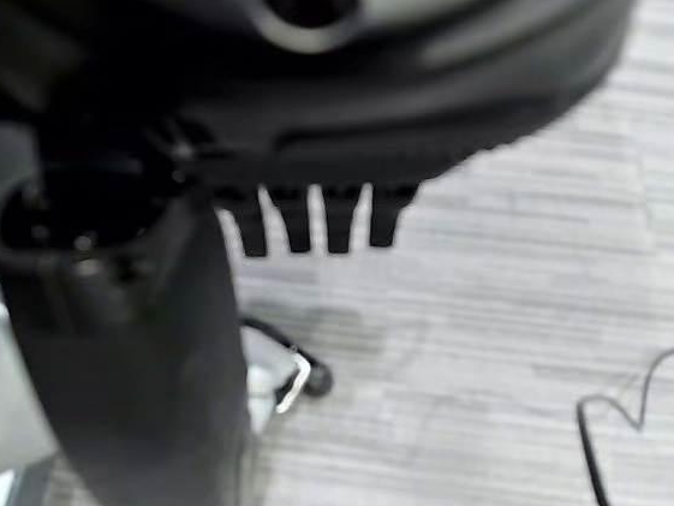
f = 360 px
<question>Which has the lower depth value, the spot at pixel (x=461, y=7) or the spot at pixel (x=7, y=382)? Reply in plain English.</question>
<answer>Of the spot at pixel (x=461, y=7) and the spot at pixel (x=7, y=382), nearest the camera position is the spot at pixel (x=461, y=7).</answer>
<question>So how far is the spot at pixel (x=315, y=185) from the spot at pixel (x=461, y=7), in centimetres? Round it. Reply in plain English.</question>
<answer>Straight-line distance, the spot at pixel (x=315, y=185) to the spot at pixel (x=461, y=7): 3 centimeters.</answer>
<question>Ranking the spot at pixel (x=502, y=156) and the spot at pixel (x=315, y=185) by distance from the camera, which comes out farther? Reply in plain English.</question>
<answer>Of the spot at pixel (x=502, y=156) and the spot at pixel (x=315, y=185), the more distant from the viewpoint is the spot at pixel (x=502, y=156).</answer>
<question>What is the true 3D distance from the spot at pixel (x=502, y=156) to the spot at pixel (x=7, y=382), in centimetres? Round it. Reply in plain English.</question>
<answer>Going straight from the spot at pixel (x=502, y=156) to the spot at pixel (x=7, y=382) covers 68 centimeters.</answer>
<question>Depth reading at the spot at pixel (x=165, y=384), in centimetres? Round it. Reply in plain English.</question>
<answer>From the viewpoint of this photo, the spot at pixel (x=165, y=384) is 6 centimeters away.</answer>
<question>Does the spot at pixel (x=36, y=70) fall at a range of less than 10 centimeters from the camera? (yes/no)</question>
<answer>Yes</answer>
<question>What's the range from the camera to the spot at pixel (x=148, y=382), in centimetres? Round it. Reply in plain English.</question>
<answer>The spot at pixel (x=148, y=382) has a depth from the camera of 6 centimeters.</answer>
